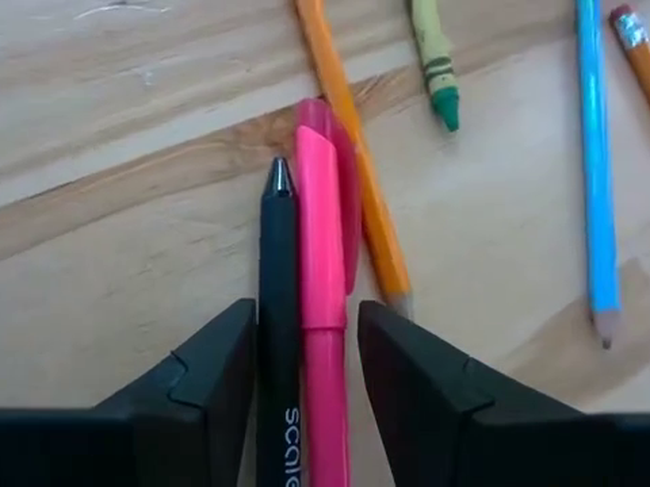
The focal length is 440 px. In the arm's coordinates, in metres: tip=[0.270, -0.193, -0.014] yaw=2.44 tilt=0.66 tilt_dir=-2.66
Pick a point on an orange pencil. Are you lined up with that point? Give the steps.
Orange pencil: pixel (373, 206)
Where the gripper would land, going straight down: (310, 323)
Offset right in the image ≈ 0.009 m
Offset up in the image ≈ 0.026 m
Image right, in the arm's axes = (cos(yaw), sin(yaw)) = (cos(2.44), sin(2.44)) = (-0.764, 0.645)
Image up, in the arm's axes = (-sin(yaw), cos(yaw)) = (-0.645, -0.764)
Move = offset right × image right + offset up × image up = 0.009 × (-0.764, 0.645) + 0.026 × (-0.645, -0.764) = (-0.024, -0.014) m
Goal = tip + move = (0.270, -0.193) + (-0.024, -0.014) = (0.246, -0.207) m
Length of the move = √((-0.024)² + (-0.014)²) = 0.028 m
Lined up (within 0.02 m)? 0.028 ≥ 0.02, so no
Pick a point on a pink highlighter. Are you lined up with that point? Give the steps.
Pink highlighter: pixel (324, 284)
Where the gripper would land, going straight down: (310, 323)
Offset right in the image ≈ -0.004 m
Offset up in the image ≈ 0.007 m
Image right, in the arm's axes = (cos(yaw), sin(yaw)) = (cos(2.44), sin(2.44)) = (-0.764, 0.645)
Image up, in the arm's axes = (-sin(yaw), cos(yaw)) = (-0.645, -0.764)
Move = offset right × image right + offset up × image up = -0.004 × (-0.764, 0.645) + 0.007 × (-0.645, -0.764) = (-0.001, -0.008) m
Goal = tip + move = (0.270, -0.193) + (-0.001, -0.008) = (0.269, -0.201) m
Length of the move = √((-0.001)² + (-0.008)²) = 0.008 m
Lined up (within 0.02 m)? 0.008 < 0.02, so yes
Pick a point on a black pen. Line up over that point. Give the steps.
Black pen: pixel (276, 325)
Where the gripper would land, going straight down: (310, 323)
Offset right in the image ≈ -0.014 m
Offset up in the image ≈ -0.002 m
Image right, in the arm's axes = (cos(yaw), sin(yaw)) = (cos(2.44), sin(2.44)) = (-0.764, 0.645)
Image up, in the arm's axes = (-sin(yaw), cos(yaw)) = (-0.645, -0.764)
Move = offset right × image right + offset up × image up = -0.014 × (-0.764, 0.645) + (-0.002) × (-0.645, -0.764) = (0.012, -0.008) m
Goal = tip + move = (0.270, -0.193) + (0.012, -0.008) = (0.282, -0.201) m
Length of the move = √(0.012² + (-0.008)²) = 0.014 m
Lined up to begin with (within 0.02 m)? 0.014 < 0.02, so yes
